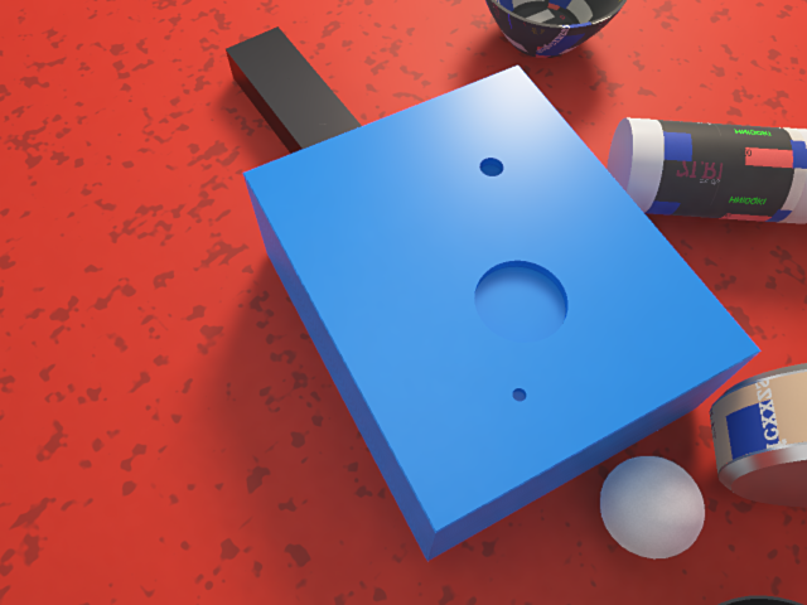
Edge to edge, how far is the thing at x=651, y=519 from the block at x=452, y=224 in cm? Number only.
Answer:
0.6
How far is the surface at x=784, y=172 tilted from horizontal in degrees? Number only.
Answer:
36
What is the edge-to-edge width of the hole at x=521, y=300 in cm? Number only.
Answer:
3.7
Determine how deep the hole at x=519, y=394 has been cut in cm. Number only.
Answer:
0.3
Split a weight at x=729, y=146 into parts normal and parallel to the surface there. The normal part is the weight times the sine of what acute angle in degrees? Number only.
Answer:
80
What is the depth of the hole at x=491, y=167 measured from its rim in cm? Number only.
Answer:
0.5
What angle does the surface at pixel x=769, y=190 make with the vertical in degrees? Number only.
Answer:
30
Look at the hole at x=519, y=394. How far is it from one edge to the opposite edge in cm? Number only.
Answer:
0.5
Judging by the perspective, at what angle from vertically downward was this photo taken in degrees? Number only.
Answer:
28
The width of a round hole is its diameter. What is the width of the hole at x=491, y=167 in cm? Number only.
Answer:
1.1
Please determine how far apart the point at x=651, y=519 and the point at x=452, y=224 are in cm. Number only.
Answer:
13.9
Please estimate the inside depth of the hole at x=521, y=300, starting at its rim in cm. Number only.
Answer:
0.5
